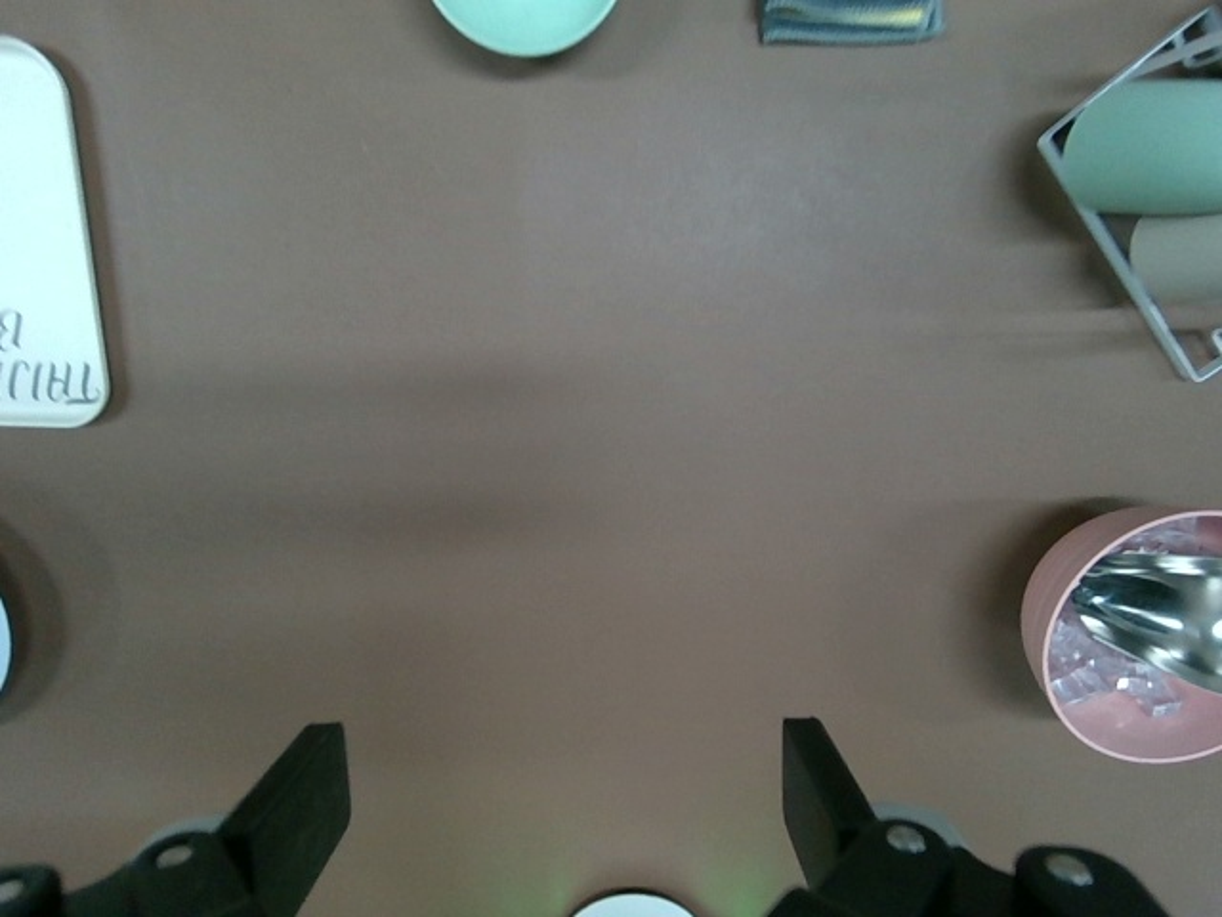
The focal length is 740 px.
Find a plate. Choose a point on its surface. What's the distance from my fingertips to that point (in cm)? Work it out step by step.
Where the fingertips would meet: at (567, 730), depth: about 16.4 cm
Plate: at (52, 354), depth: about 55.2 cm
Forward = object depth - fingertip depth = 55.2 - 16.4 = 38.8 cm
Right of the fingertips: about -41.4 cm
Down from the fingertips: about -14.0 cm
Distance = sqrt(forward^2 + right^2 + down^2) = sqrt(38.8^2 + (-41.4)^2 + (-14.0)^2) = 58.4 cm
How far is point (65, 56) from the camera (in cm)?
50.6
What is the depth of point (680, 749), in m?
0.643
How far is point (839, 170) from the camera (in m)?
0.530
